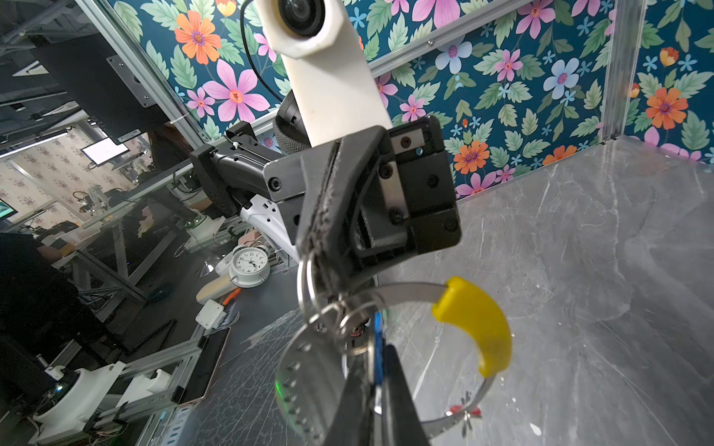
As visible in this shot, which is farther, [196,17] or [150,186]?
[150,186]

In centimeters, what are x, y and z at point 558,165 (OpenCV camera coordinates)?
(49.4, -12.6, 67.4)

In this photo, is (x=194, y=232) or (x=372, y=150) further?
(x=194, y=232)

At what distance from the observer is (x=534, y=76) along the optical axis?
635mm

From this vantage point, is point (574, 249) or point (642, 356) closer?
point (642, 356)

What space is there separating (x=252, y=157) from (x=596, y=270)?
1.924ft

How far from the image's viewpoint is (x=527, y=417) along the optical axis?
1.117 feet

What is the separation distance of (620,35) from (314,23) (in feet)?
2.715

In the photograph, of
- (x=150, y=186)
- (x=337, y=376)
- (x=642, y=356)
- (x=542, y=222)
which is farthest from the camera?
(x=150, y=186)

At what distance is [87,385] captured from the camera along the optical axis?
64.9cm

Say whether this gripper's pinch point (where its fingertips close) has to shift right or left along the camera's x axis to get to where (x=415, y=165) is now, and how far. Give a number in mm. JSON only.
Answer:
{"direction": "right", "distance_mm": 24}

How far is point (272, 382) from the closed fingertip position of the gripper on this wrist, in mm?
550

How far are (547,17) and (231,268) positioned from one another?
3.324ft

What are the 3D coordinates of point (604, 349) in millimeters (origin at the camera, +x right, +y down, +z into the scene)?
(331, 183, 360)

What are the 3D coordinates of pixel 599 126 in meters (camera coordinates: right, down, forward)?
(0.644, -0.237, 0.717)

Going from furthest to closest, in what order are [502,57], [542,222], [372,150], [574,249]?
[502,57] → [542,222] → [574,249] → [372,150]

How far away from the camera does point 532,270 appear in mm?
489

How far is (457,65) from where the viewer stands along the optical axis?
60.8 centimetres

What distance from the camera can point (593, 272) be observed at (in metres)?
0.443

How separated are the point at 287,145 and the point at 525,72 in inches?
26.19

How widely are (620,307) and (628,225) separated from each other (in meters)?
0.179

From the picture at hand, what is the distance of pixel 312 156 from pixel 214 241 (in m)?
1.303

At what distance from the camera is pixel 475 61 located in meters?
0.606

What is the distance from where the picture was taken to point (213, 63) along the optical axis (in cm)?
55.8

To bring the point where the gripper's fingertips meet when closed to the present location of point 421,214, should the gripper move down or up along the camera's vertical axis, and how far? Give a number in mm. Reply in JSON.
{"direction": "up", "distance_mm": 51}

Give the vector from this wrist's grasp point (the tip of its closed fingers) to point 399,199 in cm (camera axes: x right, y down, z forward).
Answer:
(1.4, -5.8, 3.6)

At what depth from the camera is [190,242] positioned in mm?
1174
